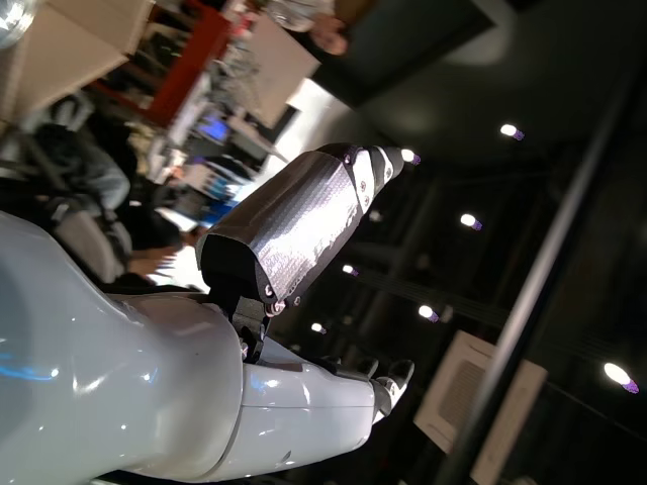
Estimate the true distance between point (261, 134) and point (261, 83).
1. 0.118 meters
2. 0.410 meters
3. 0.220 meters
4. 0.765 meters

2

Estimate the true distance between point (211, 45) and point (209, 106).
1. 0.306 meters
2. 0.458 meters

2

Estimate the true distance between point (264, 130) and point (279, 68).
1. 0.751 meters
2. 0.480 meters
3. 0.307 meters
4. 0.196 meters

2

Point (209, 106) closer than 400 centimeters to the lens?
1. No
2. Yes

2

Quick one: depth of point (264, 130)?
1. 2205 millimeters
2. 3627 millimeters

1

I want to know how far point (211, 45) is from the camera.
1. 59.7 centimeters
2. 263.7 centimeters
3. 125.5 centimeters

3

